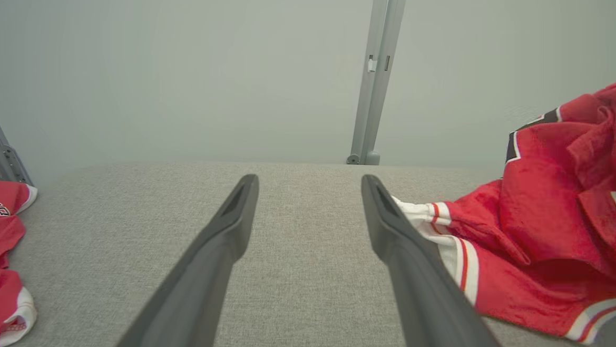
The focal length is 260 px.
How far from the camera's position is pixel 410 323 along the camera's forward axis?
65mm

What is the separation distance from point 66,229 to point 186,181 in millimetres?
136

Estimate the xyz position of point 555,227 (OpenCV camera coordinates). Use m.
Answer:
(0.198, 0.043, 0.203)

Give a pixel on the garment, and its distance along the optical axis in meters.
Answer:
(545, 225), 0.207 meters

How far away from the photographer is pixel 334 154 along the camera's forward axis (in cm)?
72.7

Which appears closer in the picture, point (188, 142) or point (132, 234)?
point (132, 234)

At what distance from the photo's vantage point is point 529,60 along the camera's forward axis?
0.621 metres

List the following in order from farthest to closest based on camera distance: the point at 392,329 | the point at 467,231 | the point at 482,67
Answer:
the point at 482,67 > the point at 467,231 > the point at 392,329

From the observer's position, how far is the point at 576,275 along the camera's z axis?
0.648ft

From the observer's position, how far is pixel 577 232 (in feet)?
0.638

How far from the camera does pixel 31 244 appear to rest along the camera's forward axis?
0.240 m

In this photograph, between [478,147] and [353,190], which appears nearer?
[353,190]

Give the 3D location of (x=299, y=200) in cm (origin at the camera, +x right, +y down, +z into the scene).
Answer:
(-1.1, 3.4, 32.1)

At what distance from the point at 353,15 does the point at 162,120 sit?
0.530m

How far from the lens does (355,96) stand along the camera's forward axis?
646 mm

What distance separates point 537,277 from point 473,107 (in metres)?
0.598

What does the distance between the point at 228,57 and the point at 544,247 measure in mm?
623

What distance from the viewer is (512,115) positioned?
0.694 metres
